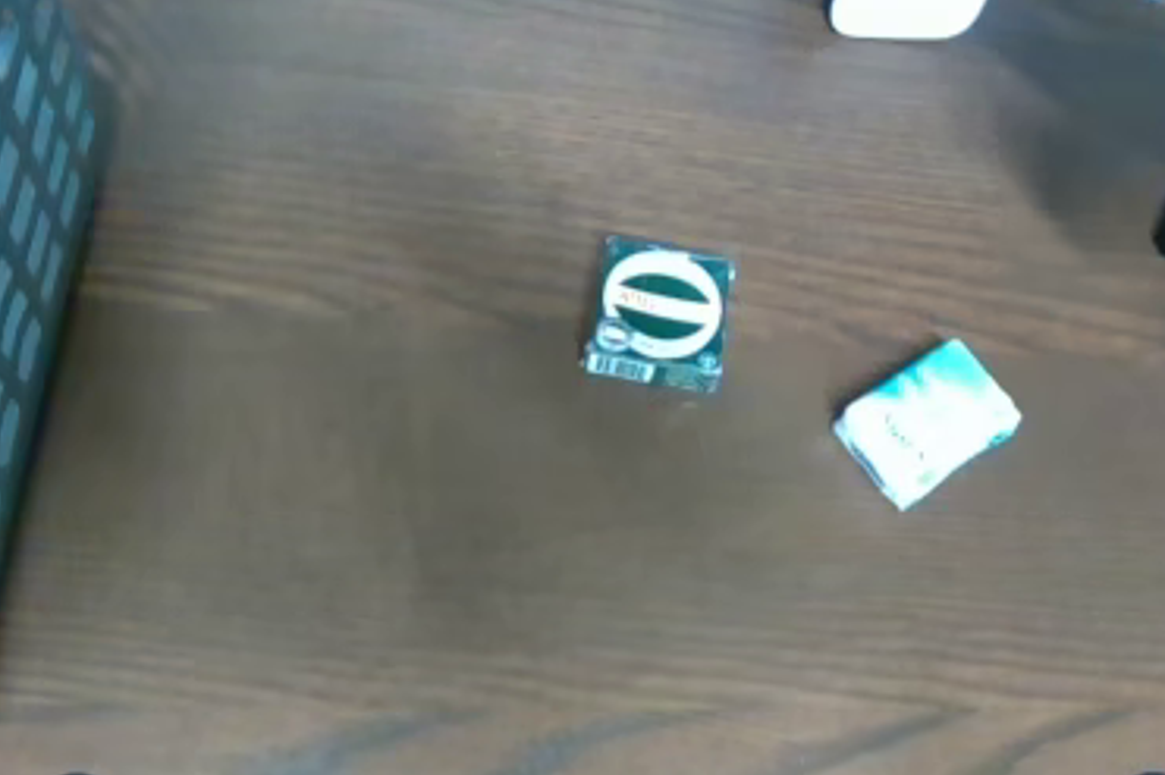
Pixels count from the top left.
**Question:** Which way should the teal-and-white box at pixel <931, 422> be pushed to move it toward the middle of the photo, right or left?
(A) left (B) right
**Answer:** A

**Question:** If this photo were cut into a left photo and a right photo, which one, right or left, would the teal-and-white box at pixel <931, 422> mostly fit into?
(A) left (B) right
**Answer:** B

